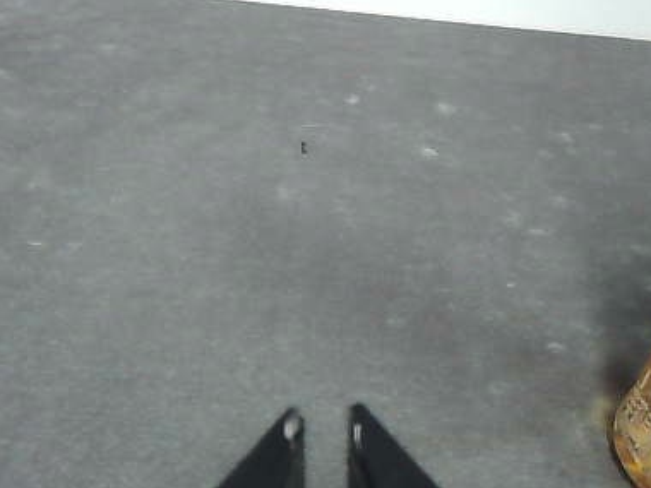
<question>At what distance from the camera does point x=117, y=382 appear? A rough figure will do.</question>
<answer>29 cm</answer>
<question>What's the camera depth reading for point x=357, y=139? A rough figure will do.</question>
<answer>48 cm</answer>
<question>Estimate the camera's range to point x=418, y=452. A rough figure will do.</question>
<answer>27 cm</answer>
<question>Of the two, point x=65, y=247 and point x=338, y=117, which one is farther back?</question>
<answer>Point x=338, y=117</answer>
<question>What distance is point x=478, y=336 from the camera at? A rough figure will do.</question>
<answer>33 cm</answer>
